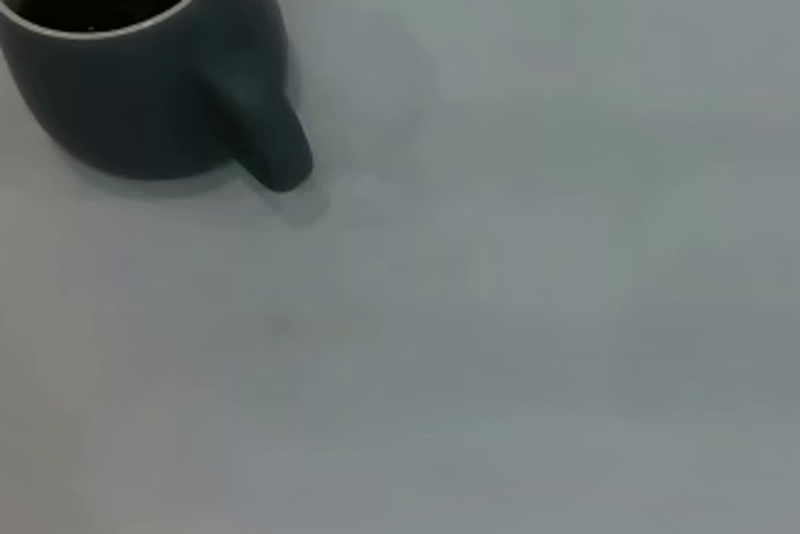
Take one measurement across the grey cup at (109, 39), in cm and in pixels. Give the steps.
True size ≈ 9.2 cm
Edges: (9, 62), (273, 2)
Size in the image = √((273 − 9)² + (62 − 2)²) = 271 px
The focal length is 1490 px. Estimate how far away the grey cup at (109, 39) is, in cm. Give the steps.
Depth = focal length × true size ÷ size in the image = 1490 × 9.2 ÷ 271 = 50.6 cm
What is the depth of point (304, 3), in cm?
58.7
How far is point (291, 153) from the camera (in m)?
0.526
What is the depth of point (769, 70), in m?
0.574
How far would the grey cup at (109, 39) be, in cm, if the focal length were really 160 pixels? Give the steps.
Depth = focal length × true size ÷ size in the image = 160 × 9.2 ÷ 271 = 5.4 cm
